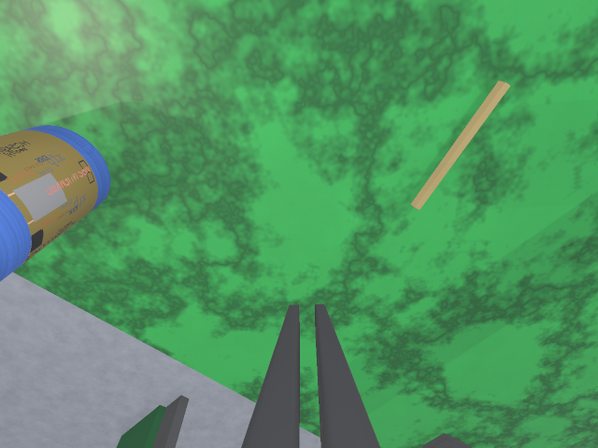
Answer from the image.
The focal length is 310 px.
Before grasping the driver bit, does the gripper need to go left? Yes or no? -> No.
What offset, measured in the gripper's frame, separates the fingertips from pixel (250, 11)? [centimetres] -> Left by 2.8 cm, up by 9.5 cm, forward by 11.2 cm.
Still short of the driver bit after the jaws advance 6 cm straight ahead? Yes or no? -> Yes.
